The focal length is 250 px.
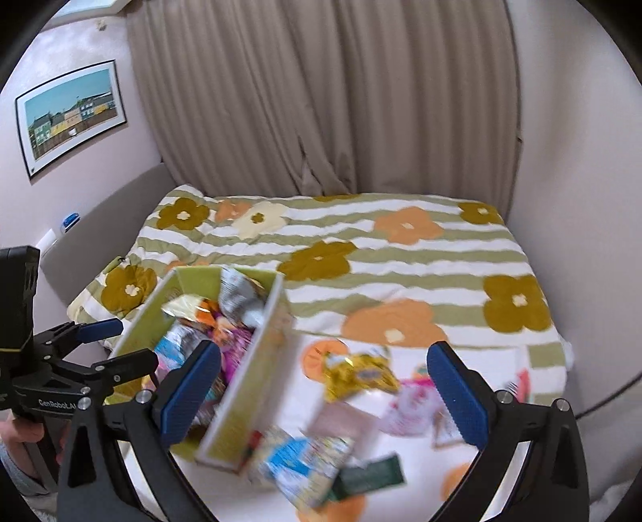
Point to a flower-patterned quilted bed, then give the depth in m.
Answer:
[361, 249], 0.842 m

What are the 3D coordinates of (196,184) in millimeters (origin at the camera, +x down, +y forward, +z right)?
(-575, 1394, -818)

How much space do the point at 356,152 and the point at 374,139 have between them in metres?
0.123

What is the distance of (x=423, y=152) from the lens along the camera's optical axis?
3.471ft

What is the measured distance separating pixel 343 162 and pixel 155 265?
3.294 feet

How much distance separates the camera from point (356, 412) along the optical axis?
0.275 m

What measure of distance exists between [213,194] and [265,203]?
1.689 ft

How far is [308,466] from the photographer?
0.209 m

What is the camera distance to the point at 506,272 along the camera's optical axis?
24.92 inches

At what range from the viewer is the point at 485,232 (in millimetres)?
802

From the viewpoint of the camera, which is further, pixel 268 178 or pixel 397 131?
pixel 268 178

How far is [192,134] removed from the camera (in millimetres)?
1189

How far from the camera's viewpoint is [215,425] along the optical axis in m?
0.205

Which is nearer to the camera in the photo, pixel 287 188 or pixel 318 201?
pixel 318 201

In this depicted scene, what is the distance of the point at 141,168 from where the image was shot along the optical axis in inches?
44.58

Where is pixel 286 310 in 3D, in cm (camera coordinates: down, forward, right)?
(6.0, 38.0, -5.5)

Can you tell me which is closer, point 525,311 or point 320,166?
point 525,311

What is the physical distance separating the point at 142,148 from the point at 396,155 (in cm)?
153.6
